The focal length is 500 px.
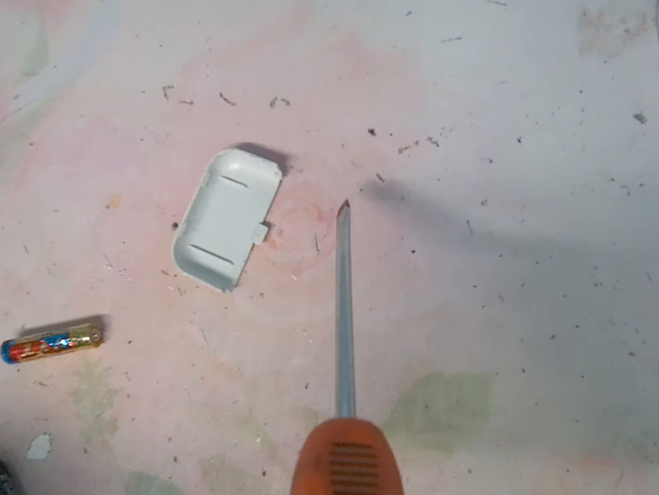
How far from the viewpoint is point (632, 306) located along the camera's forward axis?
186mm

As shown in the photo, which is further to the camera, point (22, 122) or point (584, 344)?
point (22, 122)

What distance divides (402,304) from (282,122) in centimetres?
9.6

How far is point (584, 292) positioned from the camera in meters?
0.190

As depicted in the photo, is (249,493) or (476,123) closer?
(249,493)

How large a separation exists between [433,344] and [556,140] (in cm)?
9.4

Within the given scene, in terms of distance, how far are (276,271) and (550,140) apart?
125 mm

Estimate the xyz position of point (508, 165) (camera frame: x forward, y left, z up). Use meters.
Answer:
(0.210, -0.075, 0.030)

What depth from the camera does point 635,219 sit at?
0.640 ft

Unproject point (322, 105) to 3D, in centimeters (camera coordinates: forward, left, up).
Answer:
(23.3, 0.2, 5.8)

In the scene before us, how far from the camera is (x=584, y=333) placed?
18.6 centimetres

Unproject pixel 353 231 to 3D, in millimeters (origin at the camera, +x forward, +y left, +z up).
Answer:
(214, -11, 5)

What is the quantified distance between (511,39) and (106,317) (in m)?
0.211

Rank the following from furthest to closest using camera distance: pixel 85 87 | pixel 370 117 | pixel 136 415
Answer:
pixel 85 87 > pixel 370 117 > pixel 136 415

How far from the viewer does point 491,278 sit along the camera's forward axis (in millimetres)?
198

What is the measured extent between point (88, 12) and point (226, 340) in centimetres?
17.8

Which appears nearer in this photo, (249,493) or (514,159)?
(249,493)

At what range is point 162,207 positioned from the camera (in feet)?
0.765

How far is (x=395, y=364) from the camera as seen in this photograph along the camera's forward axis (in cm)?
19.4

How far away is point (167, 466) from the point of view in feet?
0.652

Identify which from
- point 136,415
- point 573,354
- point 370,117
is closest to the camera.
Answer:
point 573,354

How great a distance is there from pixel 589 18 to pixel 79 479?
284 mm

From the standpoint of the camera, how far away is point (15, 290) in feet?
0.770
